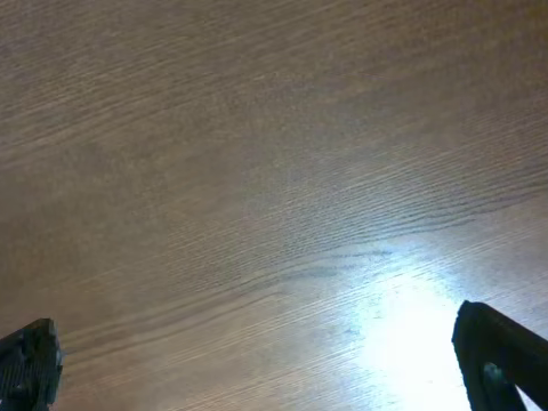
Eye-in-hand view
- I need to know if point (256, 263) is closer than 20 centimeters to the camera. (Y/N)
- N
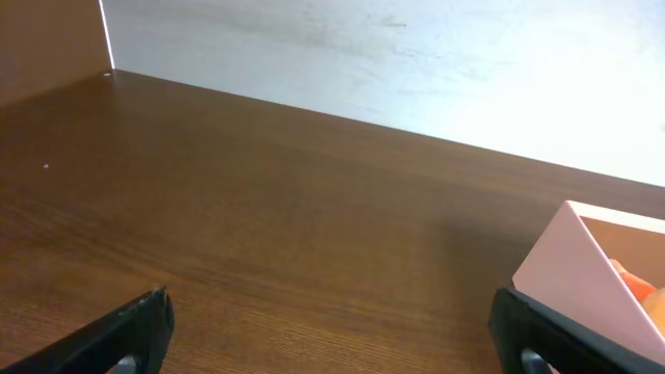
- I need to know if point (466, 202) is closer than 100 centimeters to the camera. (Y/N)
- Y
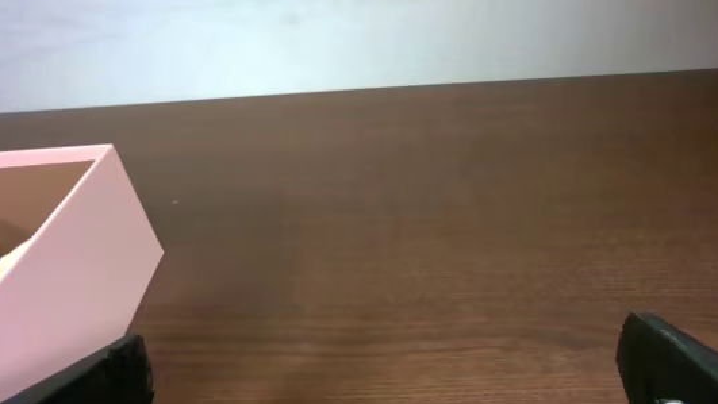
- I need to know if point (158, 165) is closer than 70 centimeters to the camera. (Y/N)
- Y
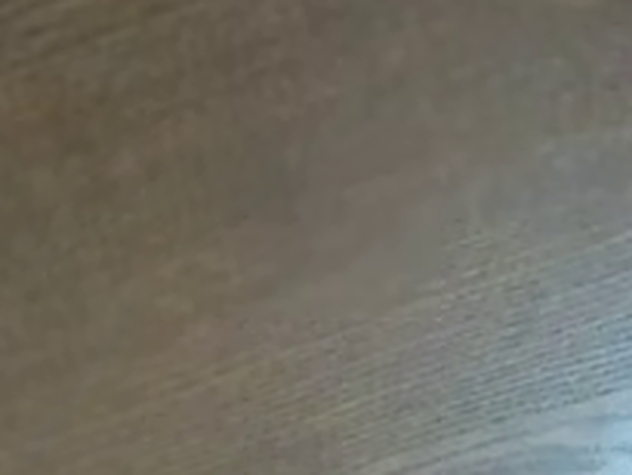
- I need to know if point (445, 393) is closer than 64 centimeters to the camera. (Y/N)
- Y
